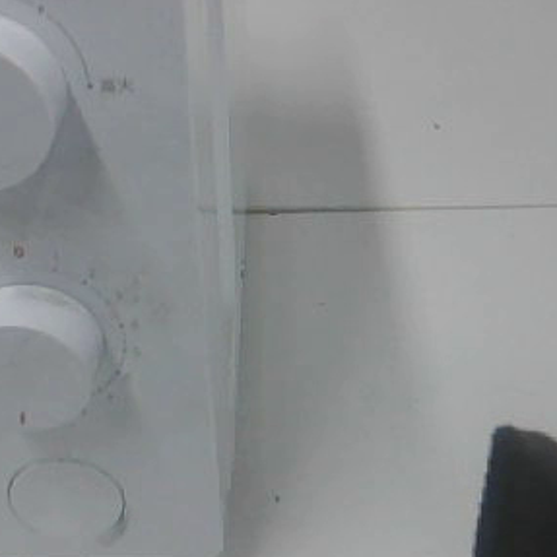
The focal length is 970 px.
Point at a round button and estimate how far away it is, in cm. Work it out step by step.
Position in the image: (65, 497)
Edges: (8, 502), (123, 502)
Apparent size = 123 - 8 = 115 px
True size ≈ 3.6 cm
Distance from the camera = focal length · true size / apparent size = 970 · 3.6 / 115 = 30.4 cm
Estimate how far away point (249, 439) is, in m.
0.390
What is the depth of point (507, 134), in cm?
61.2
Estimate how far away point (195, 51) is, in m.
0.238
